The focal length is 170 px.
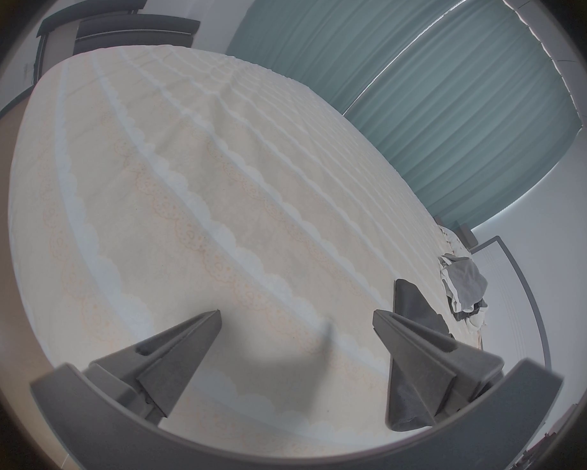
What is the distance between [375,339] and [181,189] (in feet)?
0.77

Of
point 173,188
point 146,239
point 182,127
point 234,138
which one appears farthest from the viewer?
point 234,138

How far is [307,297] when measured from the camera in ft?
0.44

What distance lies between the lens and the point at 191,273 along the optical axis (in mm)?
94

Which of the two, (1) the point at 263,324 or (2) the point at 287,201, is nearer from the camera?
(1) the point at 263,324

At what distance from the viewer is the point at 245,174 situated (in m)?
0.16

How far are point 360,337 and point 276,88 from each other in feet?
2.25

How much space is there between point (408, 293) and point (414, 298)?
0.02 m

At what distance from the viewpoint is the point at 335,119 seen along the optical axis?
68.3 cm

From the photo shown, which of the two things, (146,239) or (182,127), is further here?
(182,127)

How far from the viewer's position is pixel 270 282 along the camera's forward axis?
0.403 feet

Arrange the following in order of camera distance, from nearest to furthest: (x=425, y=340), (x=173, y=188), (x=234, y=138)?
(x=425, y=340) < (x=173, y=188) < (x=234, y=138)

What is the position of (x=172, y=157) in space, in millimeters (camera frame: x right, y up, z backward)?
(-110, 69, -121)

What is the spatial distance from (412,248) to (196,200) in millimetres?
457

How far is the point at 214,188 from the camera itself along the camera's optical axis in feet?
0.44

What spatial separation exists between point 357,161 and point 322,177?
26.4 cm

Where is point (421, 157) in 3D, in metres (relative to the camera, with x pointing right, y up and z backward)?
(1.138, 0.689, -1.154)

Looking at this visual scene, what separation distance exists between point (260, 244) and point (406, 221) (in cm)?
49.3

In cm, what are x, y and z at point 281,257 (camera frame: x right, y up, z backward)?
(-1.1, -1.9, -14.0)

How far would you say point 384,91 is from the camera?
39.07 inches

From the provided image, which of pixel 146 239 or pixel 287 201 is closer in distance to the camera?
pixel 146 239

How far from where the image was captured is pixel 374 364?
133 mm

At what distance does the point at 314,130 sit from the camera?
0.38 m
